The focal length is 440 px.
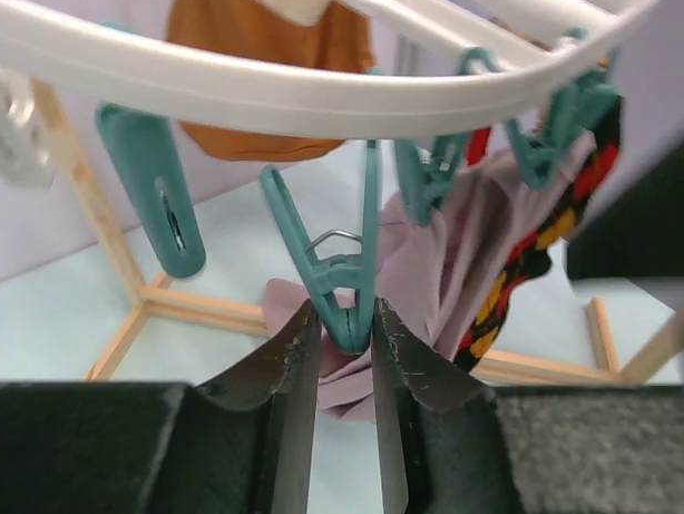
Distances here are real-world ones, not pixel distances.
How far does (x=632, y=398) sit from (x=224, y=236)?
0.678 m

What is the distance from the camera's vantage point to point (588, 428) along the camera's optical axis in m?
0.032

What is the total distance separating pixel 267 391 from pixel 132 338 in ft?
1.755

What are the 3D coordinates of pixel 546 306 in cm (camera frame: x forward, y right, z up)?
(59.4, 28.2, -6.7)

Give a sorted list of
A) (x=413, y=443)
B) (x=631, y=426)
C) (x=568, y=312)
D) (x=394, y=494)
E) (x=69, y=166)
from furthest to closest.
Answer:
(x=568, y=312)
(x=69, y=166)
(x=394, y=494)
(x=413, y=443)
(x=631, y=426)

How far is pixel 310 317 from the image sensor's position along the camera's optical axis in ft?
0.409

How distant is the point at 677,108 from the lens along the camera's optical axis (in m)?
0.534

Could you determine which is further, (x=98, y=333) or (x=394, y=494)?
(x=98, y=333)

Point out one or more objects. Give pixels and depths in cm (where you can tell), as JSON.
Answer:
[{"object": "argyle sock", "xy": [547, 226]}, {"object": "teal clip", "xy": [305, 249], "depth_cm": 12.1}, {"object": "mauve cloth", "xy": [419, 265]}, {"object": "hanger", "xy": [269, 93]}]

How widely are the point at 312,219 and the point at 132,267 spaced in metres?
0.284

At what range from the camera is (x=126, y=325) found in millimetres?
543

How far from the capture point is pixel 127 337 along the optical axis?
536 mm

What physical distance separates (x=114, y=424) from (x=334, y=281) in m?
0.092

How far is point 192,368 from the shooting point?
515mm

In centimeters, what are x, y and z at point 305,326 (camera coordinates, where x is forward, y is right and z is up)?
(11.6, -1.0, -1.8)

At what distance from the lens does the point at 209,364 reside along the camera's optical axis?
520 millimetres

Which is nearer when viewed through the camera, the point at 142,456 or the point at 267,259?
the point at 142,456

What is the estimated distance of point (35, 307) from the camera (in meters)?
0.573
